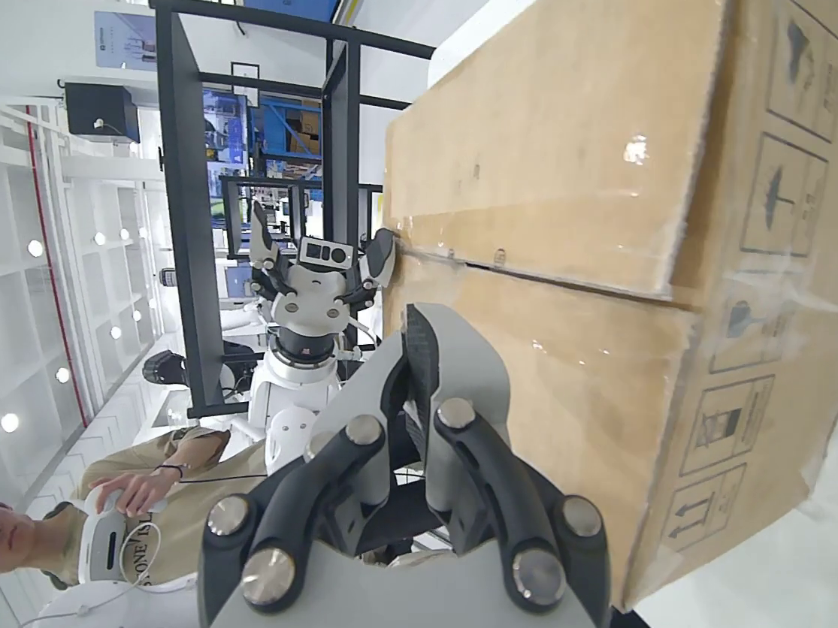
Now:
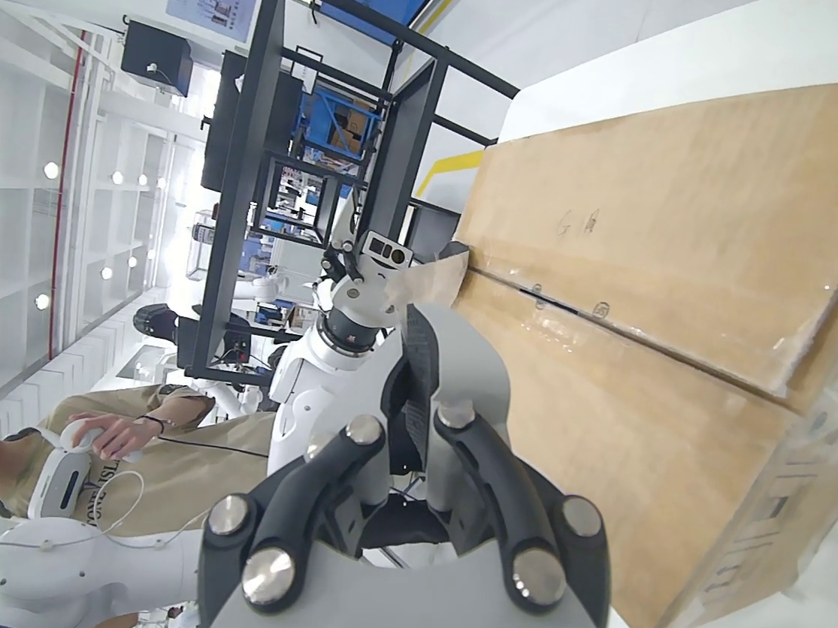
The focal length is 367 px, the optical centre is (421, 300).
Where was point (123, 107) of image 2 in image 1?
[86, 169]
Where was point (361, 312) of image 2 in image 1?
[306, 324]
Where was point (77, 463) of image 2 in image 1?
[112, 524]
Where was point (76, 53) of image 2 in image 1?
[26, 129]
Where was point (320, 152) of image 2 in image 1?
[283, 162]
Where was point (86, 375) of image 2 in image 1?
[123, 433]
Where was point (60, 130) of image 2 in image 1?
[31, 207]
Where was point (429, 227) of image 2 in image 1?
hidden
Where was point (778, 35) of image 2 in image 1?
out of view
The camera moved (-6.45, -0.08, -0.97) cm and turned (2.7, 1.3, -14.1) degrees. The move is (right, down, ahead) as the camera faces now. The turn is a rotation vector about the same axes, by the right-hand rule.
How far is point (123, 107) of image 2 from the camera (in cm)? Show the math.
Same point in image 1: (86, 169)
Lens distortion: too large to triangulate
Depth ≈ 377.6 cm
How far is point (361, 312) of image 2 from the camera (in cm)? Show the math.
Same point in image 1: (306, 324)
Lens distortion: small
Without the rotation = (306, 324) rotated by (-2.7, -1.3, 14.1) degrees = (292, 311)
Disparity in x = 292 − 361 = -69 px
Pixels from centre = 292 − 421 = -129 px
Depth = (focal length × move right − pixels from centre × move ahead) / disparity = (367 × (-6.45) − (-129) × (-0.97)) / (-69) = (-2367.15 − 125.13) / (-69) = -2492.28 / (-69) = 36.1 cm
